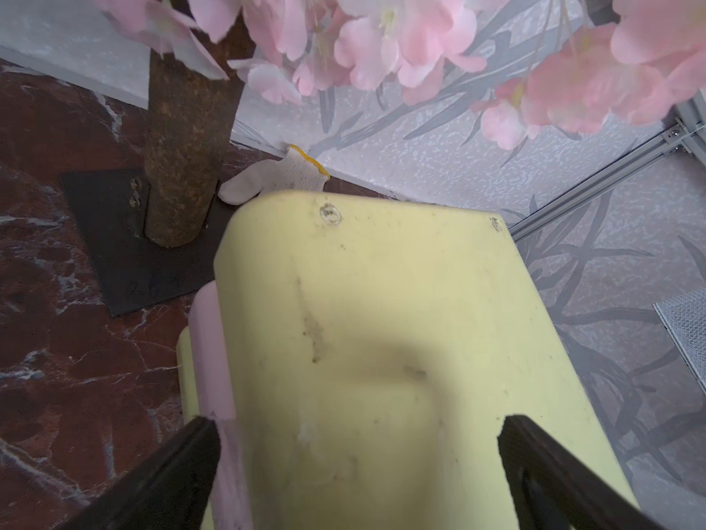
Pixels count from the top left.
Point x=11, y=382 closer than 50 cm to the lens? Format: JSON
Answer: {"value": true}
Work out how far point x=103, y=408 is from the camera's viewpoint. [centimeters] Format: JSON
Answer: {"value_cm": 23.0}
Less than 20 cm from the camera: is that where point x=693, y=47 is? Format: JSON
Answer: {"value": true}
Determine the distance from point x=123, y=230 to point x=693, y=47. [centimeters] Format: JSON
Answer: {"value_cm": 38.1}
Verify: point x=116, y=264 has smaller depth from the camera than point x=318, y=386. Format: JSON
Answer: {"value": false}
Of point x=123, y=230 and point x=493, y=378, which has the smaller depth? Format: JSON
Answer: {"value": "point x=493, y=378"}
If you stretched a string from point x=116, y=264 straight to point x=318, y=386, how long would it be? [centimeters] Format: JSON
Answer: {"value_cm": 27.5}
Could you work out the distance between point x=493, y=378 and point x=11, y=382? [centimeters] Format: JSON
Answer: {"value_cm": 31.3}
